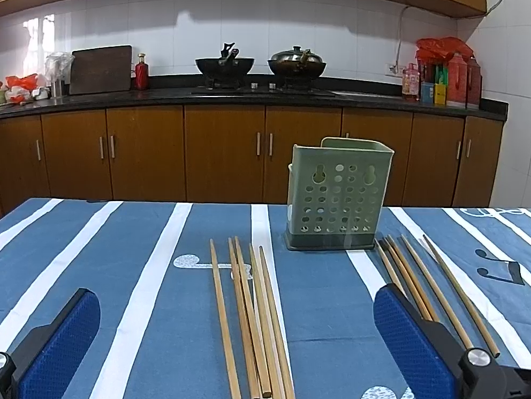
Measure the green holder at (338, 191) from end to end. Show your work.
True size ≈ 15.8 cm
Edge pixels: (336, 250), (343, 137)
Size in pixels = sqrt((343 - 336)^2 + (250 - 137)^2) = 113 px
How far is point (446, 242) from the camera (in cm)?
45.2
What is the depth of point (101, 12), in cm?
178.5
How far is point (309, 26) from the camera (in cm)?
188.1
